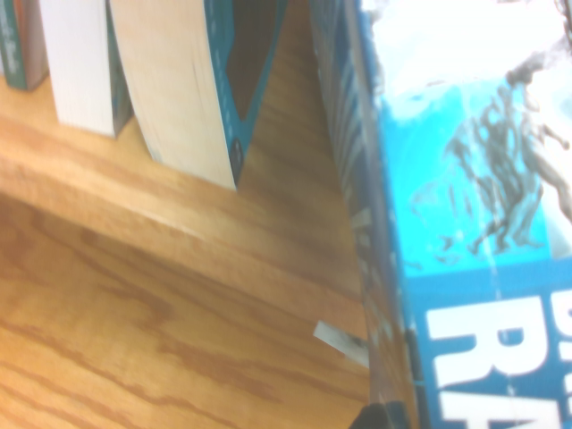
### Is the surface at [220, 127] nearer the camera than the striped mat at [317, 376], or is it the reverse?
Striped mat not visible

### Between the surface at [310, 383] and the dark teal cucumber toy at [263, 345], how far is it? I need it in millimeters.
No dark teal cucumber toy in this image

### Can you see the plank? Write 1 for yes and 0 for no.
1

